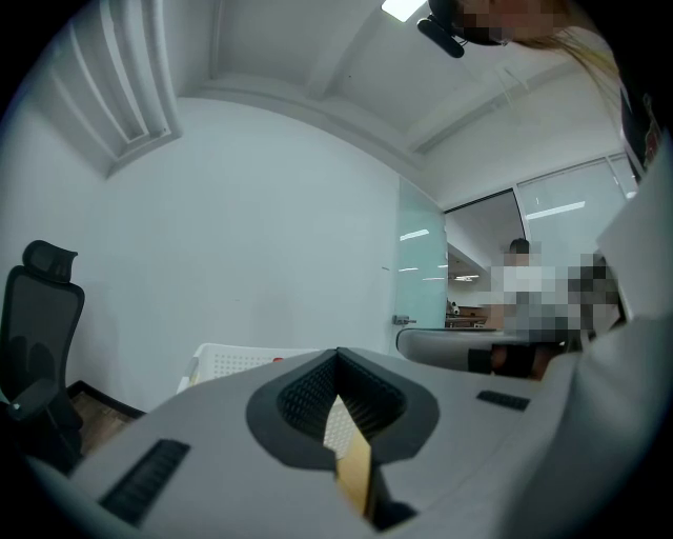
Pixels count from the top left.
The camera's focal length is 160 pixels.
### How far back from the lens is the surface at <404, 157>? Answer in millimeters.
1943 millimeters

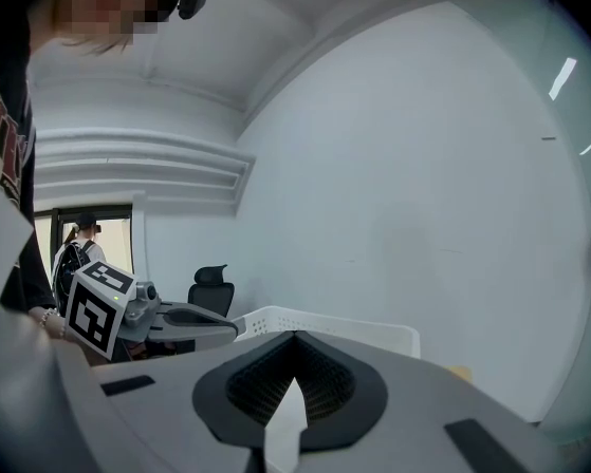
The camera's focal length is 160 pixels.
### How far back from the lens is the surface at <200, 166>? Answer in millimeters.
1344 millimeters

